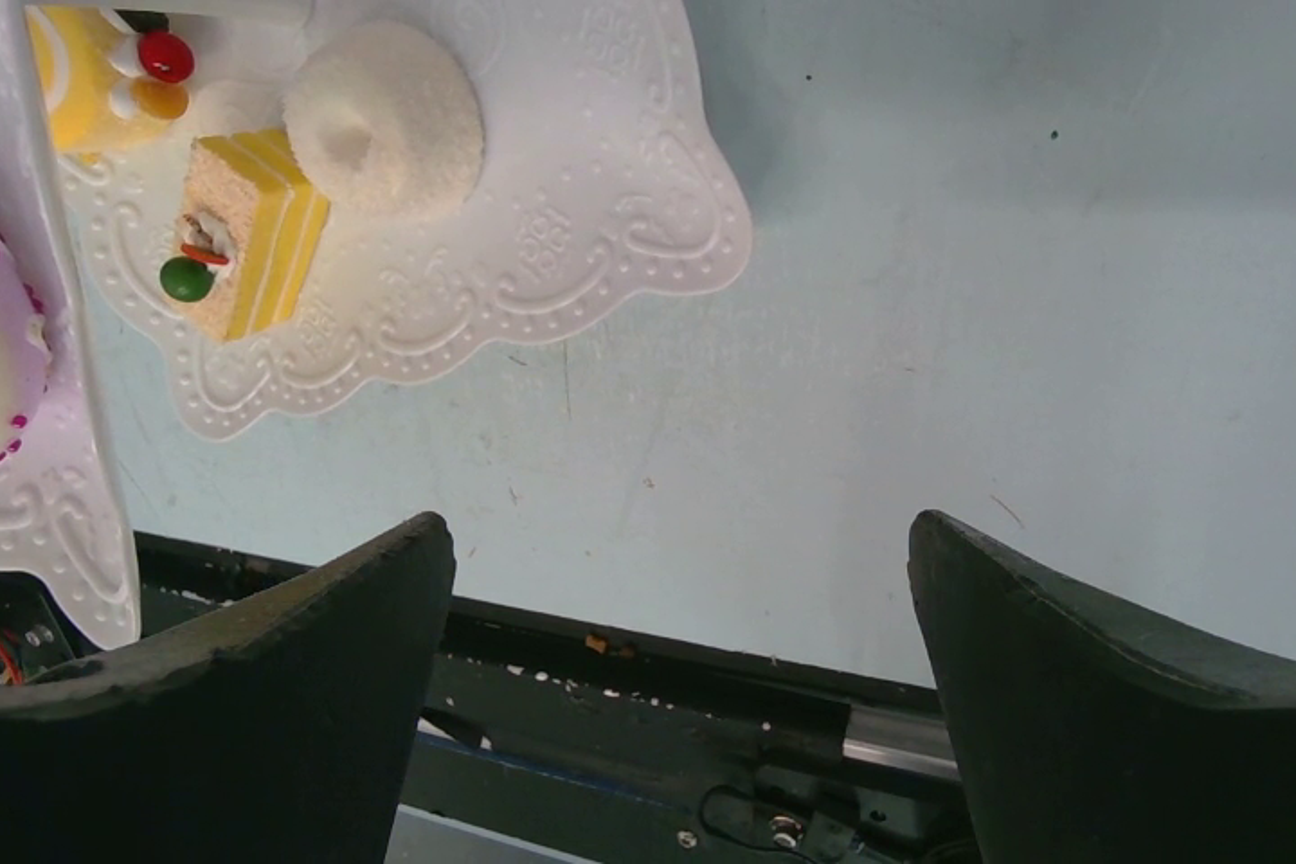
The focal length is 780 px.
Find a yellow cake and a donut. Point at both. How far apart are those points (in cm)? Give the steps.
Yellow cake: pixel (251, 197), depth: about 23.1 cm
Donut: pixel (384, 117), depth: about 21.3 cm
Offset across the image: about 5.0 cm
Depth offset = 23.1 - 21.3 = 1.8 cm
Distance = sqrt(offset across the image^2 + depth offset^2) = sqrt(5.0^2 + 1.8^2) = 5.3 cm
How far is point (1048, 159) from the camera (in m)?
0.20
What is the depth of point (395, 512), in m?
0.33
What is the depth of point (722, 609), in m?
0.29
